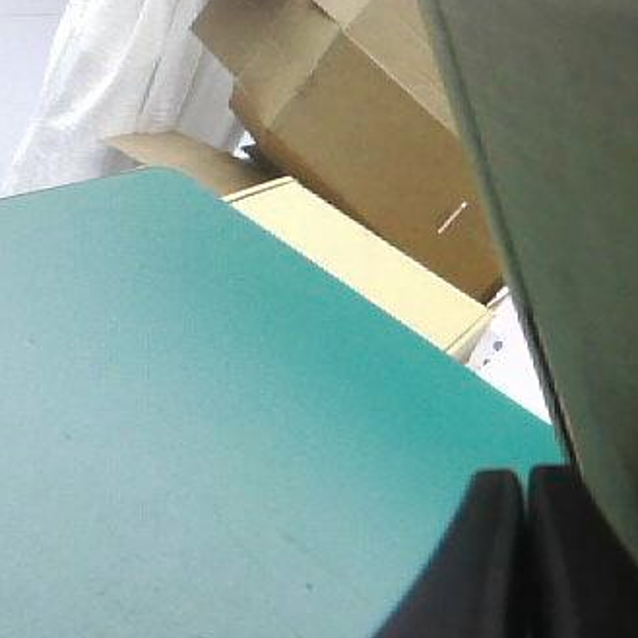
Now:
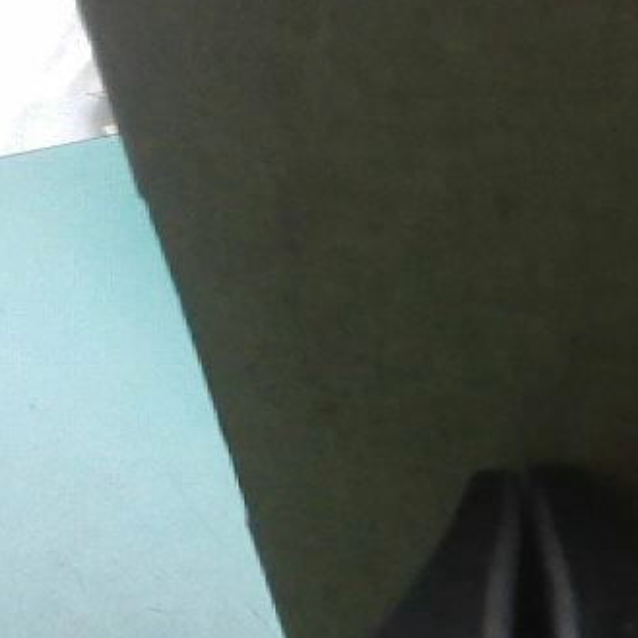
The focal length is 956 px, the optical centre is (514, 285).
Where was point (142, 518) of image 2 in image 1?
[180, 544]
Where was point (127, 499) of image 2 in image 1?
[163, 524]
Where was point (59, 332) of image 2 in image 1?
[85, 361]
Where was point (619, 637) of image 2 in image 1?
on the gripper
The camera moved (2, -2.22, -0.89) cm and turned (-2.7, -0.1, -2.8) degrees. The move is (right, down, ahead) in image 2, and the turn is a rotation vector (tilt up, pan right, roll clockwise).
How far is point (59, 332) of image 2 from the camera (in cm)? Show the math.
In image 1: (85, 361)
Lens distortion: small
With the camera's turn undone = (85, 361) rotated by (2.7, 0.1, 2.8) degrees = (86, 295)
Disparity in y = 295 - 332 = -37 px
Pixels from centre = 295 - 285 = 10 px
Depth = (focal length * move down - pixels from centre * move ahead) / disparity = (956 * (-2.22) - 10 * (-0.89)) / (-37) = (-2122.32 - (-8.9)) / (-37) = -2113.42 / (-37) = 57.1 cm
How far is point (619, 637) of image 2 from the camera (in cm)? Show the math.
In image 1: it moves with the camera, so can't triangulate
Estimated depth: about 7.8 cm
